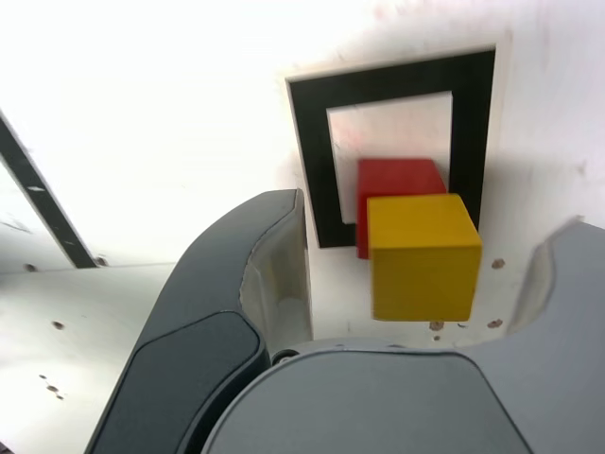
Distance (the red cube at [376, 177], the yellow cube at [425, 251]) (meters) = 0.06
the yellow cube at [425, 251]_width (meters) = 0.04
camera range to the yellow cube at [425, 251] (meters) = 0.14
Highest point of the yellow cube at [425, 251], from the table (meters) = 0.08
